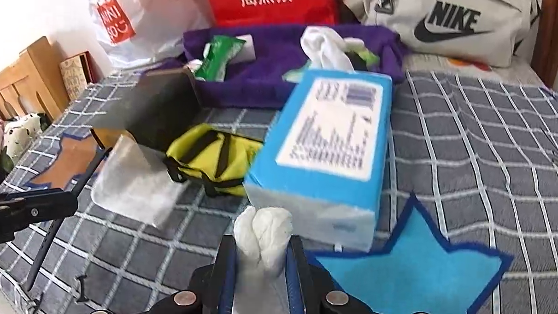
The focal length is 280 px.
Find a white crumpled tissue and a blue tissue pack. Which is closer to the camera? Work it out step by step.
White crumpled tissue: at (262, 241), depth ≈ 11.5 cm
Blue tissue pack: at (325, 149), depth ≈ 19.1 cm
Comparison: 11.5 < 19.1
Closer: white crumpled tissue
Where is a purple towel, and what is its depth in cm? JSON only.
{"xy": [279, 66], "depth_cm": 39.9}
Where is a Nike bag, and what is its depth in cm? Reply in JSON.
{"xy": [444, 10], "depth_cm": 31.5}
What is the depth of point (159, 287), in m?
0.200
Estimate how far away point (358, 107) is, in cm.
21.5
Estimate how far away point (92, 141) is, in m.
0.369
